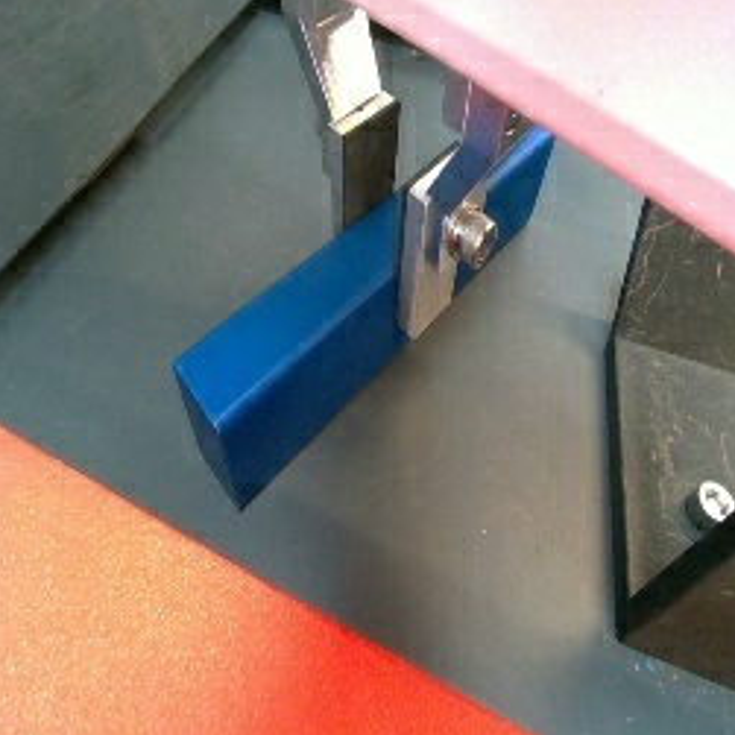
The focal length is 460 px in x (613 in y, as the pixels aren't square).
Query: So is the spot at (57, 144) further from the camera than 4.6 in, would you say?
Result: Yep.
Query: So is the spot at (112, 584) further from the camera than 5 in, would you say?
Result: Nope.
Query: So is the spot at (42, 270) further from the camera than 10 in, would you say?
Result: Nope.
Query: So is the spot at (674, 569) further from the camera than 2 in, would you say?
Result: Yep.
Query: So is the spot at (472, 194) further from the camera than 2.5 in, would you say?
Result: Yep.
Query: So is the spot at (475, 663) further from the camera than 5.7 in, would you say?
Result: Nope.
